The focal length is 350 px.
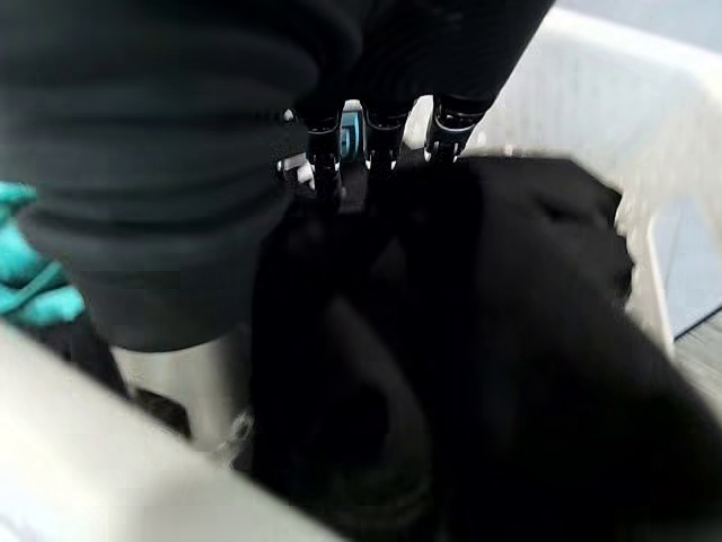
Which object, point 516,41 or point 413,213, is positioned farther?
point 413,213

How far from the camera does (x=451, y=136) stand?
116mm

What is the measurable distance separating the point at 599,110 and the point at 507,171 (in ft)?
0.37

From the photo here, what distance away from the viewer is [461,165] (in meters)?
0.14

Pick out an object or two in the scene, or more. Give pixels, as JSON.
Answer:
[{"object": "black clothes", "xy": [496, 339]}]

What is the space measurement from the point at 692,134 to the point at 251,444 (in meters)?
0.26

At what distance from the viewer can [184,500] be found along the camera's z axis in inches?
3.58

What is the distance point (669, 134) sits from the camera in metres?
0.19

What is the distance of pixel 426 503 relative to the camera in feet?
0.34

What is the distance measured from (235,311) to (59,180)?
3.8 cm

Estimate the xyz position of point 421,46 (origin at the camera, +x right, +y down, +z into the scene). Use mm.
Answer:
(16, -49, 72)

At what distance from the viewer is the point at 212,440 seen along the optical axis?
0.326 ft

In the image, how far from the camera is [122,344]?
0.244ft

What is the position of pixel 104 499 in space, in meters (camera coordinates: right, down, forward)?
(-0.066, 0.058, 0.098)

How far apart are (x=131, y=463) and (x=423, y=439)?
0.259 ft

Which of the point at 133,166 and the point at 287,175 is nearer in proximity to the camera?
the point at 133,166

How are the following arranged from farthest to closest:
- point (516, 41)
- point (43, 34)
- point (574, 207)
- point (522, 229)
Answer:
point (574, 207) > point (522, 229) > point (516, 41) > point (43, 34)

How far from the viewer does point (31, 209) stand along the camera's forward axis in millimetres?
61
